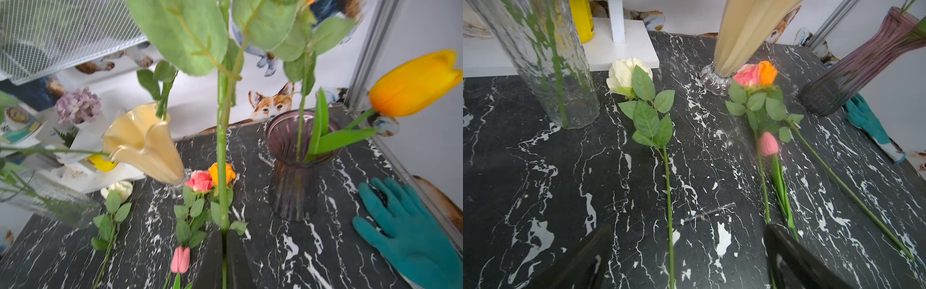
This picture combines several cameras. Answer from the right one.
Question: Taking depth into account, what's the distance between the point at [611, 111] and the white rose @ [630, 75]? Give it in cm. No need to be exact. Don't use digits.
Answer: seven centimetres

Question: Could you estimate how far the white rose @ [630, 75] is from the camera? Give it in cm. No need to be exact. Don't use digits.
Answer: twenty-nine centimetres

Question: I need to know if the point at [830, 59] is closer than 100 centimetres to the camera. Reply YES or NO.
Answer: YES

